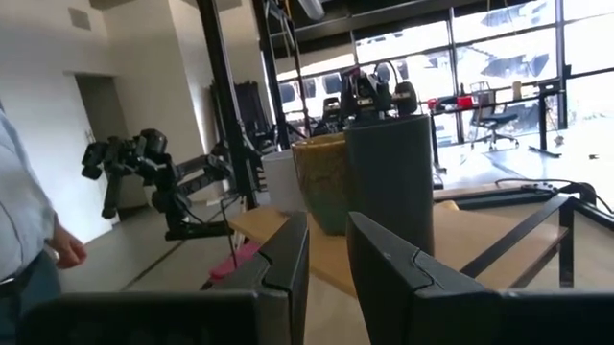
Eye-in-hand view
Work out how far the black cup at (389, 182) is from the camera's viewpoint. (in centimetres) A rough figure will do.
Its depth is about 26 cm.
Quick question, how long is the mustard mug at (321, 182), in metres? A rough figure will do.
Somewhere around 0.12 m.
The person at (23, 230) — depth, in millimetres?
It's roughly 615 mm from the lens.
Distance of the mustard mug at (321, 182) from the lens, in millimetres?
It's roughly 343 mm from the lens.
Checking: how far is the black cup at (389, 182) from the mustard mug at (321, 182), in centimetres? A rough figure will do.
roughly 10 cm
